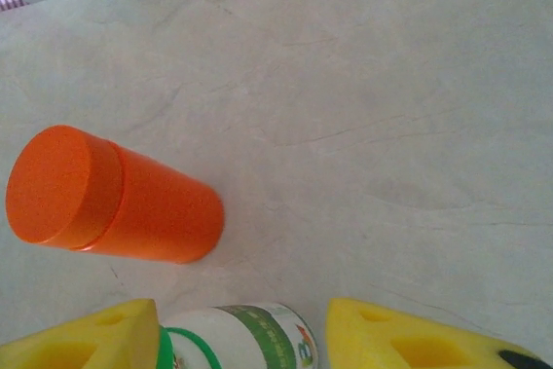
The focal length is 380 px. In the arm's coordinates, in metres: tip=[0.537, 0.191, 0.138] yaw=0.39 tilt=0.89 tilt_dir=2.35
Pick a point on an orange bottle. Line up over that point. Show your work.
Orange bottle: pixel (82, 193)
Spot straight below the gripper: (341, 313)
Error right in the picture: about -0.071 m
Error up in the picture: about 0.043 m
Picture right, in the arm's axes = (cos(yaw), sin(yaw)) = (cos(0.39), sin(0.39)) = (0.925, 0.380)
Picture up, in the arm's axes = (-sin(yaw), cos(yaw)) = (-0.380, 0.925)
Move = error right * picture right + error up * picture up = -0.071 * (0.925, 0.380) + 0.043 * (-0.380, 0.925) = (-0.082, 0.013) m
Goal = tip + move = (0.537, 0.191) + (-0.082, 0.013) = (0.455, 0.204) m
Distance to move = sqrt((-0.082)^2 + 0.013^2) = 0.083 m
Lined up already (within 0.02 m)? 0.083 >= 0.02, so no
